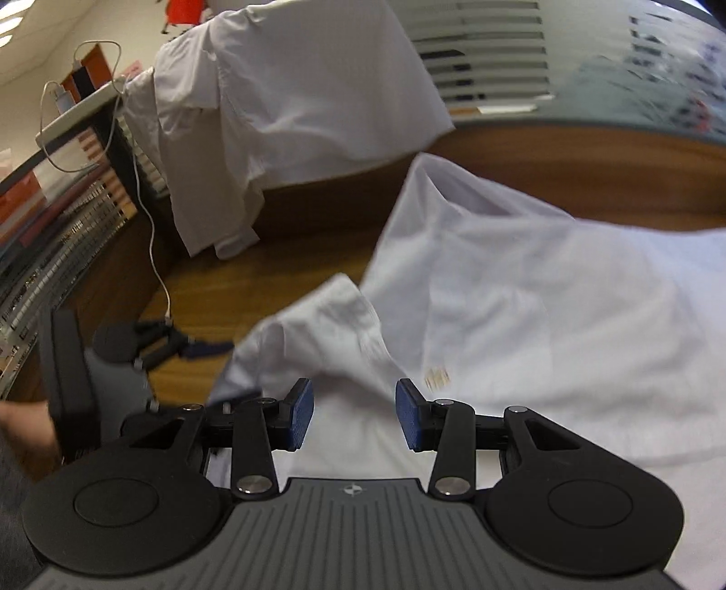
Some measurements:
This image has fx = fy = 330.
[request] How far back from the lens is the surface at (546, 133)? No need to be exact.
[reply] 34 centimeters
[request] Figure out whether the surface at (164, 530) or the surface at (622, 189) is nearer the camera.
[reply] the surface at (164, 530)
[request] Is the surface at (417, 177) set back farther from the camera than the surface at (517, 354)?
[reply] yes
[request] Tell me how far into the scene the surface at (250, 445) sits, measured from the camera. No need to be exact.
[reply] 7 centimeters
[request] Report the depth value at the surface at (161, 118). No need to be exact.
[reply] 33 centimeters
